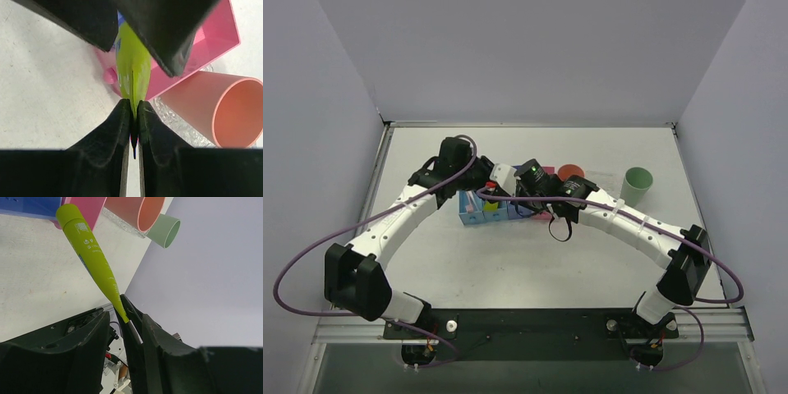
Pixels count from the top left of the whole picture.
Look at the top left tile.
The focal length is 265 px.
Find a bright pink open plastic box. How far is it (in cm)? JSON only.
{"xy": [213, 40], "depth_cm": 37.7}
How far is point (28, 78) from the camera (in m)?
0.306
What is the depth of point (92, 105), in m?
0.347
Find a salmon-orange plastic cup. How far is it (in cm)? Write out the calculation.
Pixel: (240, 109)
Opposite edges: (191, 75), (262, 132)
Size in the image = sqrt((262 - 191)^2 + (132 - 75)^2) = 91 px
True size: about 10.6 cm
Distance = focal length * true size / size in the image = 265 * 10.6 / 91 = 30.9 cm
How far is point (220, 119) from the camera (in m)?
0.346
